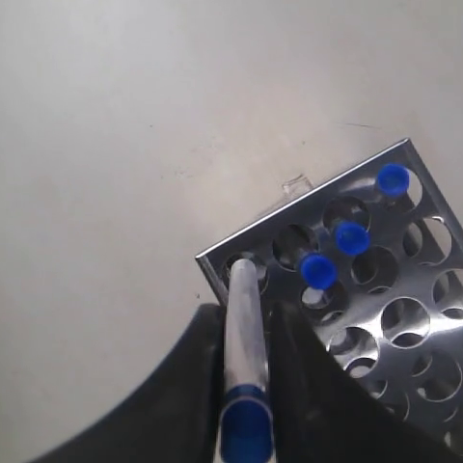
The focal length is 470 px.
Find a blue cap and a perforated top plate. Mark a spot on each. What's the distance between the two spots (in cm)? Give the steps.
Blue cap: pixel (393, 177), depth: about 17.8 cm
Perforated top plate: pixel (414, 318), depth: about 21.0 cm
Difference across the image: about 6.3 cm
Depth difference = 21.0 - 17.8 = 3.2 cm
Total distance = sqrt(difference across the image^2 + depth difference^2) = sqrt(6.3^2 + 3.2^2) = 7.1 cm
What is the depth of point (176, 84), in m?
0.305
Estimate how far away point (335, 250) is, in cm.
20.9
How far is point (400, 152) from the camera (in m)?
0.212
